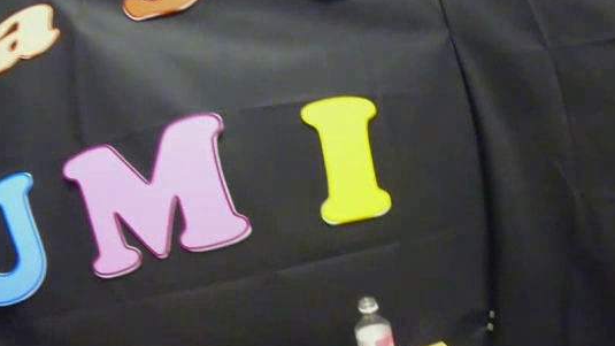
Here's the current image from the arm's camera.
the small bottle at x=376, y=345 z-depth ... 50 cm.
the point at x=335, y=143 z-depth ... 80 cm.
the point at x=496, y=259 z-depth ... 83 cm.
the point at x=6, y=216 z-depth ... 62 cm.
the point at x=373, y=91 z-depth ... 84 cm.
the point at x=228, y=217 z-depth ... 73 cm.
